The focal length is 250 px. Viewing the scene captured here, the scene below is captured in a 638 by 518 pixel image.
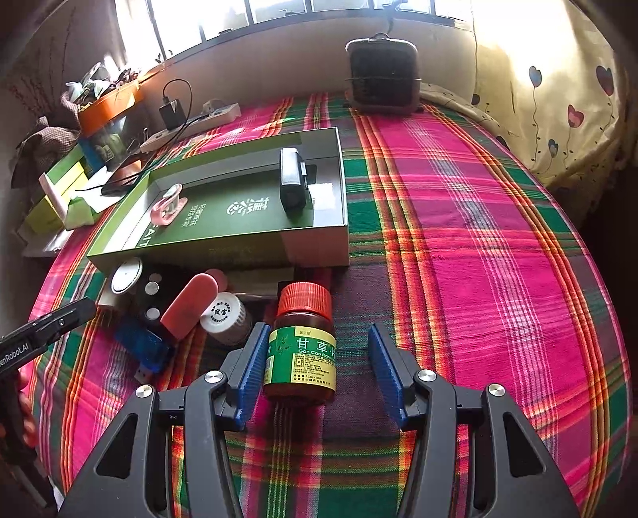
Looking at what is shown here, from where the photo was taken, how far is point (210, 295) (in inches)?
4.94

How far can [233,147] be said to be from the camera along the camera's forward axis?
0.232 m

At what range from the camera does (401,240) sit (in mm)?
163

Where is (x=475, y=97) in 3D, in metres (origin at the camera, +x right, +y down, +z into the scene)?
(0.362, -0.388, 0.370)

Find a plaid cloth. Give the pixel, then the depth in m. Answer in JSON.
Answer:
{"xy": [479, 239], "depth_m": 0.154}

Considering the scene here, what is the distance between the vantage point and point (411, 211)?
0.592 feet

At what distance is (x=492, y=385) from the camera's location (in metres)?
0.063

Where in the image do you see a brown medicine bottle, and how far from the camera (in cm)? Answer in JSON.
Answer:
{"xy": [303, 343], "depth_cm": 9.8}

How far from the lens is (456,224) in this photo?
0.166m

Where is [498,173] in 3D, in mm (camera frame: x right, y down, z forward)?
(204, -107, 206)

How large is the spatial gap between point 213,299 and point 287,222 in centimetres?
8.8

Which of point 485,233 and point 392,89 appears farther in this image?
point 392,89

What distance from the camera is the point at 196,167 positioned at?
0.247 m

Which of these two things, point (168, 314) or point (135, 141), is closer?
point (168, 314)

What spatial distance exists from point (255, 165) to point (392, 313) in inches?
8.18

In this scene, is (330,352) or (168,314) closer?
(330,352)

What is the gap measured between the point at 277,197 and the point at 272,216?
0.027 metres

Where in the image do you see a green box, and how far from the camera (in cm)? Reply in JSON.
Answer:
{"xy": [311, 247], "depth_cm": 14.1}

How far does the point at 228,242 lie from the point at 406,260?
11.2 centimetres

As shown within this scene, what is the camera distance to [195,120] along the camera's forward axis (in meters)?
0.400
